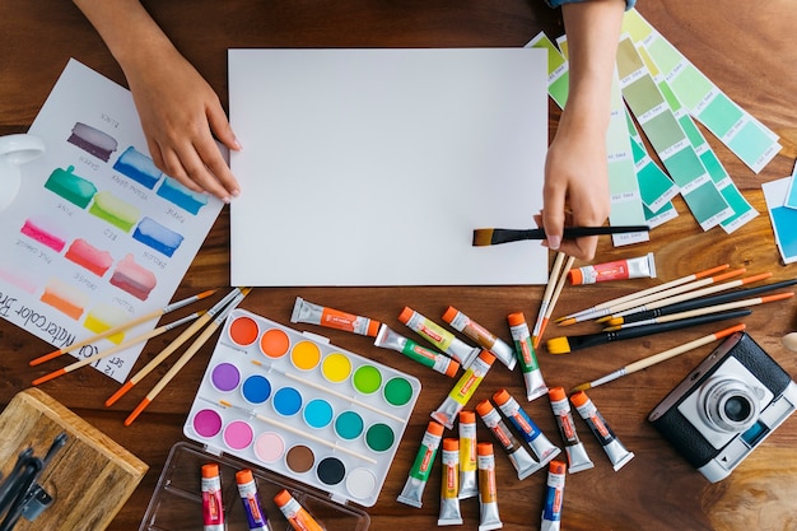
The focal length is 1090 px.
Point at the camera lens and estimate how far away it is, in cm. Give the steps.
Location: (730, 404)
Edges: (704, 385), (753, 423)
Size in the image = sqrt((753 - 704)^2 + (423 - 385)^2) = 62 px
Real size: about 5.7 cm
Depth = focal length * real size / size in the image = 1090 * 5.7 / 62 = 100.2 cm
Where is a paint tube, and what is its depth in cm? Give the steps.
Location: (332, 318)
Edges: (293, 308), (378, 329)
Size in the image = sqrt((378 - 293)^2 + (329 - 308)^2) = 88 px
Real size: about 8.4 cm
Depth = focal length * real size / size in the image = 1090 * 8.4 / 88 = 104.0 cm
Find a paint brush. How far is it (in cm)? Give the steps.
Location: (635, 332)
Edges: (549, 348), (750, 310)
Size in the image = sqrt((750 - 549)^2 + (348 - 310)^2) = 205 px
Real size: about 19.9 cm
Depth = focal length * real size / size in the image = 1090 * 19.9 / 205 = 105.8 cm
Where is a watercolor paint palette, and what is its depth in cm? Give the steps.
Location: (301, 408)
Edges: (206, 369), (397, 446)
Size in the image = sqrt((397 - 206)^2 + (446 - 369)^2) = 206 px
Real size: about 20.0 cm
Depth = focal length * real size / size in the image = 1090 * 20.0 / 206 = 105.8 cm
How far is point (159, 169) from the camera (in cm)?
105.5
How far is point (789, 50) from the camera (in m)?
1.065
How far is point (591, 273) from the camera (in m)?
1.061
